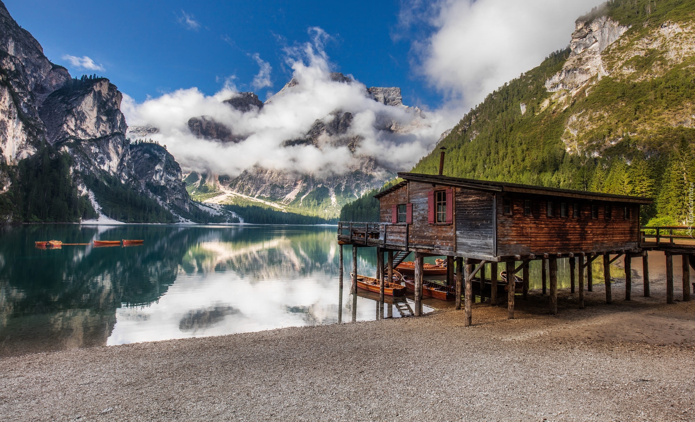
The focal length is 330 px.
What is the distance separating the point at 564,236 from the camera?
19812mm

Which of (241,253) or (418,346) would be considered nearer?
(418,346)

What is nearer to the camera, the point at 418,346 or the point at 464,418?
the point at 464,418

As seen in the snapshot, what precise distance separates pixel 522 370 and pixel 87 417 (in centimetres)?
1354

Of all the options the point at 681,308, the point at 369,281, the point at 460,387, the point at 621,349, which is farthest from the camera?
the point at 369,281

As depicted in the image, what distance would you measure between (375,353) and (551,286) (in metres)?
12.9

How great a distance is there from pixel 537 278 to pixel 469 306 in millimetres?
25412

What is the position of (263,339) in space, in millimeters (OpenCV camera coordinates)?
(-4309, 6574, 17094)

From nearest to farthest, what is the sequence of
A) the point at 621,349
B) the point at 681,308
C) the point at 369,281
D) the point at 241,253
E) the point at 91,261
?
the point at 621,349
the point at 681,308
the point at 369,281
the point at 91,261
the point at 241,253

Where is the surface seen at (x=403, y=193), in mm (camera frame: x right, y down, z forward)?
(4085, -1273, 24484)

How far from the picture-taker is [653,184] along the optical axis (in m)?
72.8

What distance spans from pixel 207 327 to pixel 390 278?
16.4 m

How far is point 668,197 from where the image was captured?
6644cm

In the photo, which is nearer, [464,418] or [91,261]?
[464,418]

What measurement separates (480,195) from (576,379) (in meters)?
9.23

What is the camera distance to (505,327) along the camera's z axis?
57.7 ft

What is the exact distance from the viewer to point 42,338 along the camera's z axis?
770 inches

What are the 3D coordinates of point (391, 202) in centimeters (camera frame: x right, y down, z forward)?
(346, -66, 2634)

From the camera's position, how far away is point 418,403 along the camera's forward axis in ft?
31.8

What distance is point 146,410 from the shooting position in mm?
9562

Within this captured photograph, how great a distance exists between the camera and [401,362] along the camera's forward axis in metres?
13.0

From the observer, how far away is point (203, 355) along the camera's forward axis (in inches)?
569

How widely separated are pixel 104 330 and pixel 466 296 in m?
23.0
